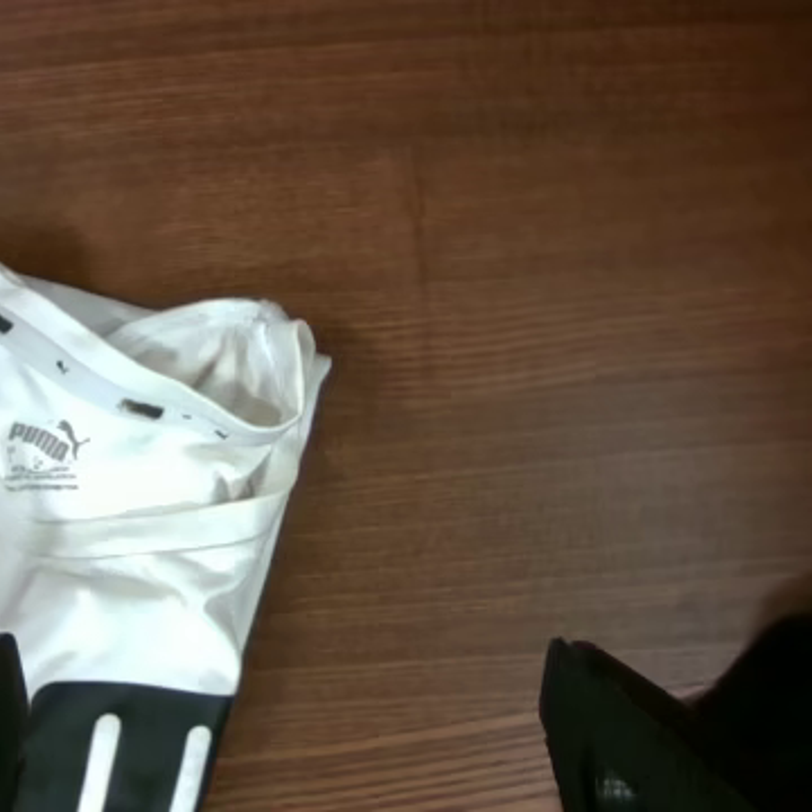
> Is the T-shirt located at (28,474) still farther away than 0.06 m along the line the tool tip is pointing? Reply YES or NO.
YES
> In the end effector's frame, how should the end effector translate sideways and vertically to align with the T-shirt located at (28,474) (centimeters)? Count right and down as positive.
(-8.9, 4.9)
